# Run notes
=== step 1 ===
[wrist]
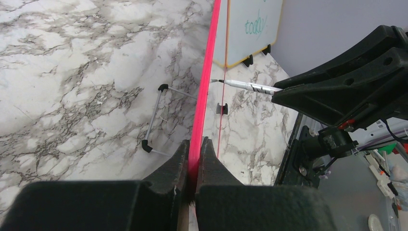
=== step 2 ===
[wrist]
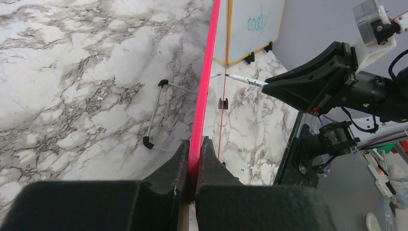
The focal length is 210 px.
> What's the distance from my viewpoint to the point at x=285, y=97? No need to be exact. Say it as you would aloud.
Thirty-five centimetres
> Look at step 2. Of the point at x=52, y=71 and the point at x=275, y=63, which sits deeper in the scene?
The point at x=275, y=63
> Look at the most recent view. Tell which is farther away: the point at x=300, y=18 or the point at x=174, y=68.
The point at x=300, y=18
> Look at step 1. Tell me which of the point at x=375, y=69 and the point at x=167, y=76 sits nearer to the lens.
The point at x=375, y=69
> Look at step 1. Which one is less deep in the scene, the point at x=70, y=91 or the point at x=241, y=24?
The point at x=70, y=91
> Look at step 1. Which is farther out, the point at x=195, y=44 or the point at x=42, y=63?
The point at x=195, y=44
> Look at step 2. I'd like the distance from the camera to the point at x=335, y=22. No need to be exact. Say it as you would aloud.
Sixty-eight centimetres
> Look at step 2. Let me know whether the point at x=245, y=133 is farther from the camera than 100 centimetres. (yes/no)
No
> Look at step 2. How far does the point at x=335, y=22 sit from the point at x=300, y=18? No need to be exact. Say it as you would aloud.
Eleven centimetres
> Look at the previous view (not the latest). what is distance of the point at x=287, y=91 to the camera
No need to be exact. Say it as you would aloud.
Twenty-four centimetres
